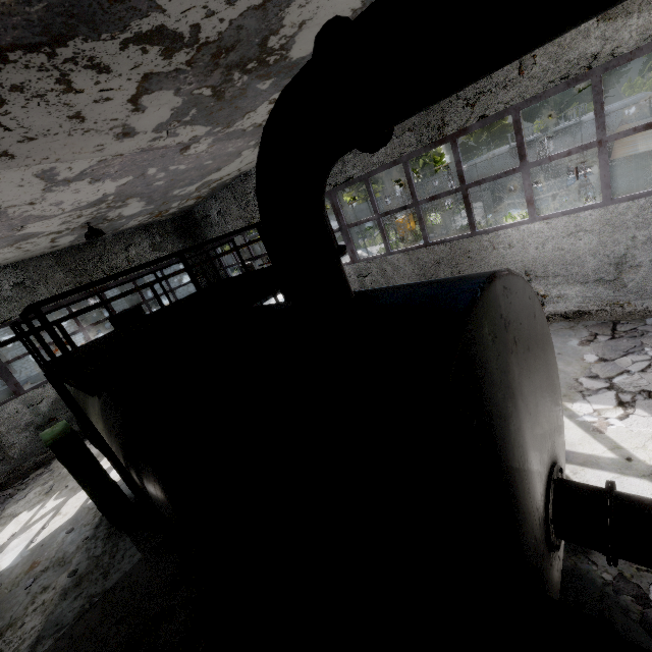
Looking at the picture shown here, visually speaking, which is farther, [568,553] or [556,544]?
[568,553]

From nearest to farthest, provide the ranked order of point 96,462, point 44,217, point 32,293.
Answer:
point 96,462, point 44,217, point 32,293

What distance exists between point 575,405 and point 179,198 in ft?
43.4

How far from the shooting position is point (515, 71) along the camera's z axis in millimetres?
6496

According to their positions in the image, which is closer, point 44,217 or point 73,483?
point 44,217

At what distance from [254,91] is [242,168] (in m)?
6.02

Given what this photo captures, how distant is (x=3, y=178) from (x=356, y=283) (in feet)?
29.4

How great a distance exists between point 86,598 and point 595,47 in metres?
13.3

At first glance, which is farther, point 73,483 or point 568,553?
point 73,483

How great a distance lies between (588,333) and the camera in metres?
7.37

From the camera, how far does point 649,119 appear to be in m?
13.6

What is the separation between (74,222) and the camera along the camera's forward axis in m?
9.70

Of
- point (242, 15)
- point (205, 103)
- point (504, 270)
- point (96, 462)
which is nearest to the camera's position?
point (504, 270)

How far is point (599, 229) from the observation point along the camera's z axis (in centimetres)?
687

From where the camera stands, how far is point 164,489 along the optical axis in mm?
3645

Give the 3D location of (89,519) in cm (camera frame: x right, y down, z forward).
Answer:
(-576, 470, 793)

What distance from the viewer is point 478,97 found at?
7.04 m

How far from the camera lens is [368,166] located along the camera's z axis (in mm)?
9273

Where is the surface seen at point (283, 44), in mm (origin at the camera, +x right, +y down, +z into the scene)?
(-614, -4094, 4738)

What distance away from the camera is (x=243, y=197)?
12992mm

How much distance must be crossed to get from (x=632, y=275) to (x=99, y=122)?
1025 cm

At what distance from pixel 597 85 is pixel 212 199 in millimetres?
13000

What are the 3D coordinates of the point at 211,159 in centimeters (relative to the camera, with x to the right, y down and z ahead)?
(-313, -455, 891)
